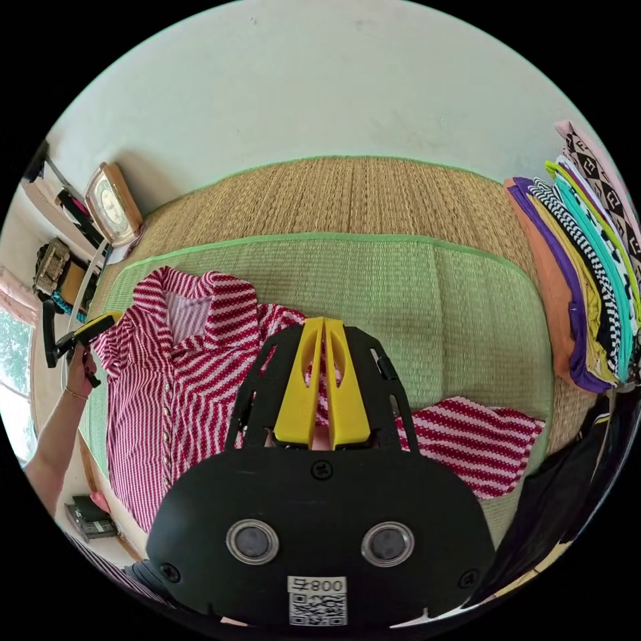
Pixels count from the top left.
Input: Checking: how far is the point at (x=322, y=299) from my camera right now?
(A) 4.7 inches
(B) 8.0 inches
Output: (B)
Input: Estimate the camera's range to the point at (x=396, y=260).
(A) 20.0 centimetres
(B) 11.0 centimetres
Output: (A)
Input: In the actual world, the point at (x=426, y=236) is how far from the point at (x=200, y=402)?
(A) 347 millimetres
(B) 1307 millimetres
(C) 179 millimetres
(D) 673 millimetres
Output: (A)
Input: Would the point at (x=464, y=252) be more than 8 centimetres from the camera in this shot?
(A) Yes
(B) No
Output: (A)
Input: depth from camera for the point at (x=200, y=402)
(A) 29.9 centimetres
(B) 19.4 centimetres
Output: (B)
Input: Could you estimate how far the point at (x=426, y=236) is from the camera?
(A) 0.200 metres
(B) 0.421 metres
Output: (A)
